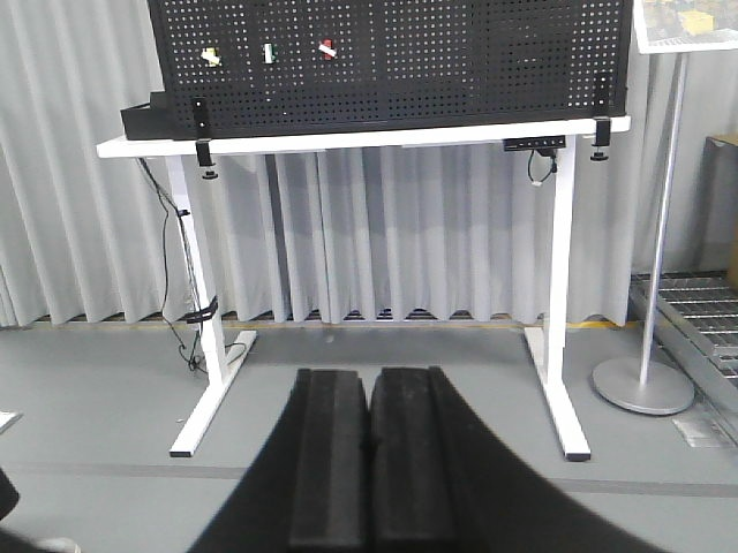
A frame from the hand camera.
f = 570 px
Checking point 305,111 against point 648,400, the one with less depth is point 305,111.
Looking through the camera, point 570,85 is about 1.20 metres away.
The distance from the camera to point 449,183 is 1.97 metres.
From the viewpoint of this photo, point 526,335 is 2.02 metres away.
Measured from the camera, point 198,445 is 1.60 metres away.
